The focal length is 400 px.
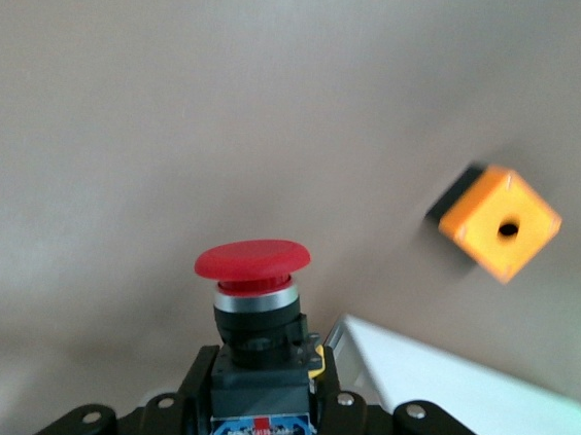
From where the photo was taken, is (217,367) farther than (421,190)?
No

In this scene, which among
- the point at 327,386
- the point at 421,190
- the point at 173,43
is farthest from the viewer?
the point at 421,190

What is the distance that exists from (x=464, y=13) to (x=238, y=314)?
351 millimetres

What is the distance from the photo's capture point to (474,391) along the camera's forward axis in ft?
1.295

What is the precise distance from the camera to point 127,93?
35.1 centimetres

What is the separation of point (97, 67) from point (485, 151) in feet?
1.216

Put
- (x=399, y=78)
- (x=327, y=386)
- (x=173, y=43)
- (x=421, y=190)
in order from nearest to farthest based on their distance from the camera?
1. (x=327, y=386)
2. (x=173, y=43)
3. (x=399, y=78)
4. (x=421, y=190)

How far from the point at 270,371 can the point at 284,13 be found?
309 mm

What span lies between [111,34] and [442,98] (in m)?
0.300

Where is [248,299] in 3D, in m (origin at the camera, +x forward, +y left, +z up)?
(0.135, 0.014, -0.028)

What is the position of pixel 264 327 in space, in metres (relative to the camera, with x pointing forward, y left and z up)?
(0.136, 0.009, -0.038)

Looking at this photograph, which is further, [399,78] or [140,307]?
[140,307]

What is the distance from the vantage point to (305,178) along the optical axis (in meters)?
0.389

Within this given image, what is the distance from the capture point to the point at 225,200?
0.388 metres

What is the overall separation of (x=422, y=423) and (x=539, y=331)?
1.508ft

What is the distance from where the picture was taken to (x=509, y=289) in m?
0.446

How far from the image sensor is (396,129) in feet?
1.251

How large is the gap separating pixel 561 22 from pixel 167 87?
0.363m

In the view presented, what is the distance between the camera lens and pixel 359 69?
362mm

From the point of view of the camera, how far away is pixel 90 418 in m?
0.106

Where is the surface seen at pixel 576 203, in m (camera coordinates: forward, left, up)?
(0.421, -0.306, 0.015)

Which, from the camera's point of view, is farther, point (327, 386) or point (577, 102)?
point (577, 102)

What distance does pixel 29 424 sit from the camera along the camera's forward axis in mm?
445
